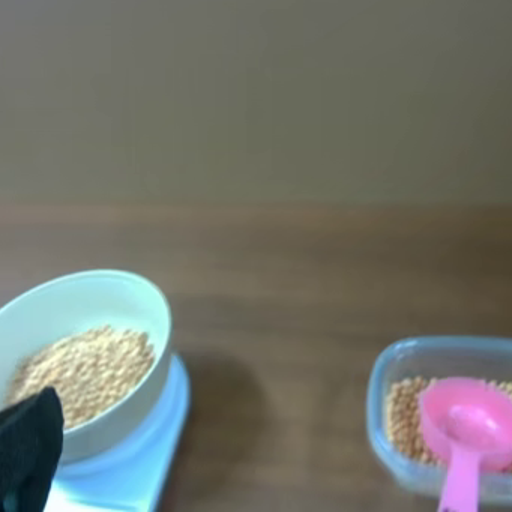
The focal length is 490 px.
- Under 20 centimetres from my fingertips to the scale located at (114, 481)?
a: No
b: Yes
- a
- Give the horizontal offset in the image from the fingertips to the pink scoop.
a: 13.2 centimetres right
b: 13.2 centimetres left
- a
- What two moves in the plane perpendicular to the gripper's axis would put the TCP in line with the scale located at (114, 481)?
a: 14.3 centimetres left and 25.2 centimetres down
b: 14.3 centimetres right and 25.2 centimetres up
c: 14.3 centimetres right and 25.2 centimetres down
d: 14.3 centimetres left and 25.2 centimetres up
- a
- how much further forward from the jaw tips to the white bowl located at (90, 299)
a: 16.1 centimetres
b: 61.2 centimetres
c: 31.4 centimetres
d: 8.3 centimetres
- c
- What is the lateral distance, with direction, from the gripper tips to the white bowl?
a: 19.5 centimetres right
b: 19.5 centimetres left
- b
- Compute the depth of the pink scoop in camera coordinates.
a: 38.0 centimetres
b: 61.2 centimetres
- a
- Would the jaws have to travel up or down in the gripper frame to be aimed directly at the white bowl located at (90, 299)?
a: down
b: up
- a
